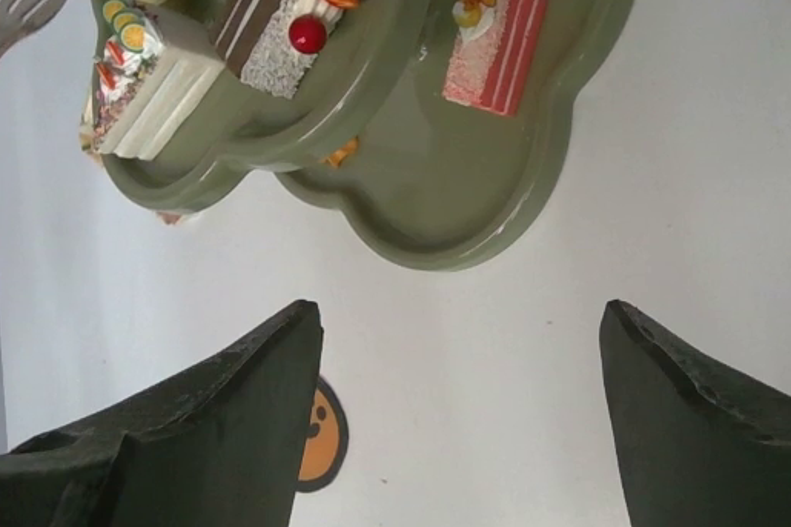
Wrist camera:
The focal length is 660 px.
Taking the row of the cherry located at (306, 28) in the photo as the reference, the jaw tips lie below it.
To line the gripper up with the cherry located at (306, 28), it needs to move 5 centimetres to the left.
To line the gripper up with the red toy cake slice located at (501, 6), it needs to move 2 centimetres to the right.
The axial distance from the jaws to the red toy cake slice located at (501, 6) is 21 centimetres.
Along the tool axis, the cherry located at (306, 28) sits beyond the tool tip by 12 centimetres.
